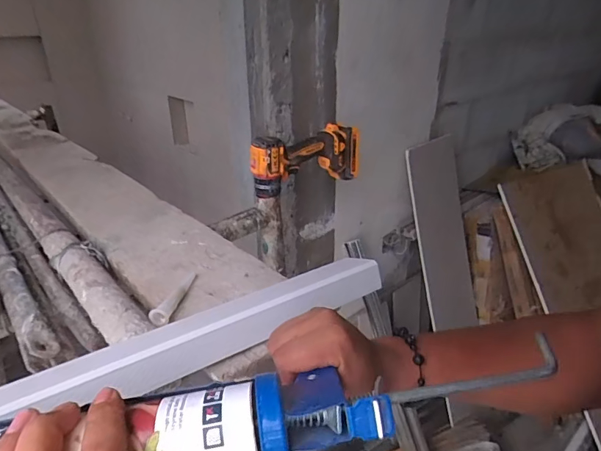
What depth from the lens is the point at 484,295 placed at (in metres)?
1.715

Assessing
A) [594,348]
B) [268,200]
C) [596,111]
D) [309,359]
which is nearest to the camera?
[309,359]

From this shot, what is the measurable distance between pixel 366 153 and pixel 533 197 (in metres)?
0.660

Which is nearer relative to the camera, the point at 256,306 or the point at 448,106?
the point at 256,306

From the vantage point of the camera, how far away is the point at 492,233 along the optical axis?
5.318 feet

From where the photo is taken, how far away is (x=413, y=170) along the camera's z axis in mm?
1465

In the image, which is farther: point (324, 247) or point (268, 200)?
point (324, 247)

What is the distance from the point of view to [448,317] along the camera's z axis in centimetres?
173.4

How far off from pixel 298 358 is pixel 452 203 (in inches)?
56.37

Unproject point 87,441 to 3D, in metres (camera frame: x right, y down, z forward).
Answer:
(-0.107, 0.108, 0.205)

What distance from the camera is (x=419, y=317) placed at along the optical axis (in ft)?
5.441

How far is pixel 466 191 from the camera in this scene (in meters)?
1.829

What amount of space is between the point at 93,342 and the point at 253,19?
0.674 metres

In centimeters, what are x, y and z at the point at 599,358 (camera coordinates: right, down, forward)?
(27.1, 12.0, 37.0)

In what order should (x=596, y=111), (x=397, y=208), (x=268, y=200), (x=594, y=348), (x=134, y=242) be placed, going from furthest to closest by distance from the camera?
(x=596, y=111) → (x=397, y=208) → (x=268, y=200) → (x=134, y=242) → (x=594, y=348)

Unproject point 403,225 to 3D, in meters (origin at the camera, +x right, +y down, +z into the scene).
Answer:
(0.390, 0.001, 1.549)

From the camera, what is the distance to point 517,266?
1.602 metres

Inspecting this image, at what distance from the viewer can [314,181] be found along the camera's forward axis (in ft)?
3.679

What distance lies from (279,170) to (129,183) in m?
0.326

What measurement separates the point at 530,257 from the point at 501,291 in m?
0.196

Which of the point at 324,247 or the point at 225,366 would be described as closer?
the point at 225,366

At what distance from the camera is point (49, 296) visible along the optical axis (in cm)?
54.8

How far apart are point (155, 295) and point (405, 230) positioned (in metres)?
1.128
